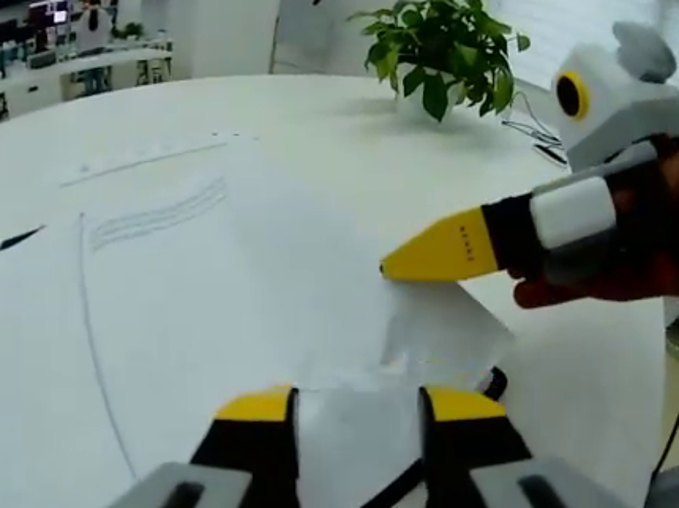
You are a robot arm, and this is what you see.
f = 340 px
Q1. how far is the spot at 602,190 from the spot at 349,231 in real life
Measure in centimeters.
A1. ~21.8 centimeters.

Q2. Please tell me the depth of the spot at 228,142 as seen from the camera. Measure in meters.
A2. ~0.428 meters.

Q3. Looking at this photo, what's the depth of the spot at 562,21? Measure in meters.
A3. ~1.384 meters.

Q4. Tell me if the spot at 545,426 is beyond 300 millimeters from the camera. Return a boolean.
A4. False

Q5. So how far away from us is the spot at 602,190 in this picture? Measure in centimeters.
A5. ~9.3 centimeters.

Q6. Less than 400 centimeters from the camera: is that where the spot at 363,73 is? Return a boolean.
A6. True

